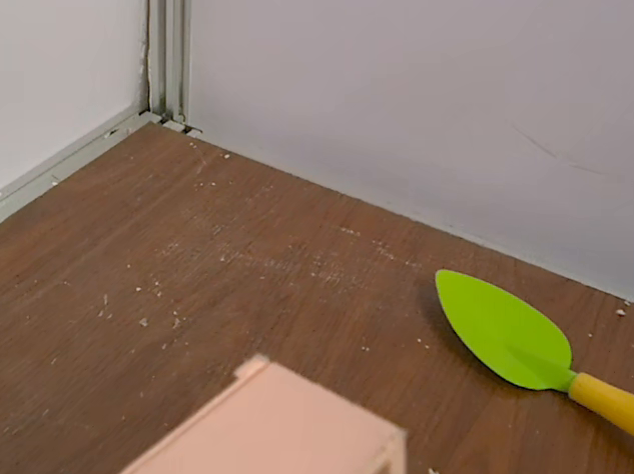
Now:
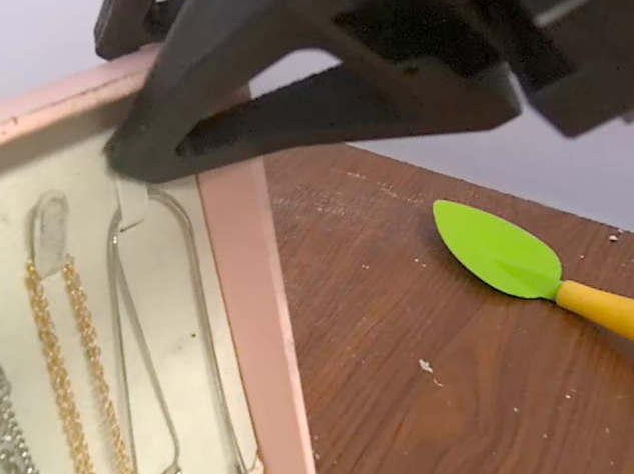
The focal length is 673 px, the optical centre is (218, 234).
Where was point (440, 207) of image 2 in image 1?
[442, 277]
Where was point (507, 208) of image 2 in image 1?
[509, 275]
